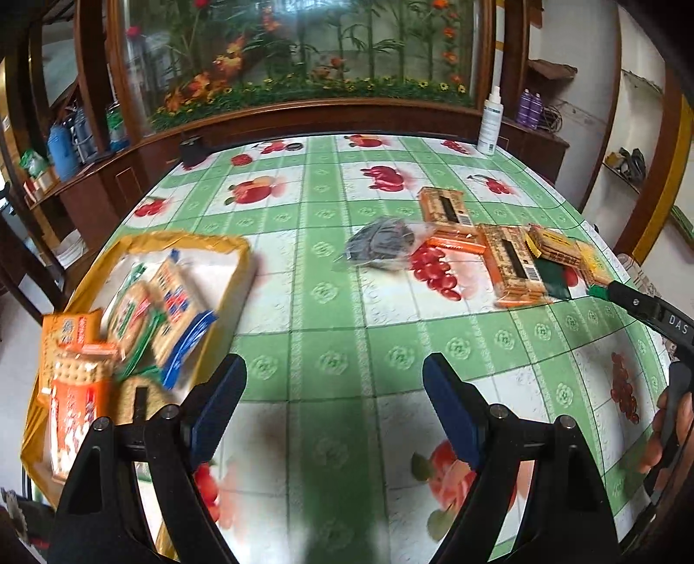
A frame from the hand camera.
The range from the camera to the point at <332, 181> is 38.0 cm.
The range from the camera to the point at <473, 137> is 113.2 cm.
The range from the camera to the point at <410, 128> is 110.0 cm.
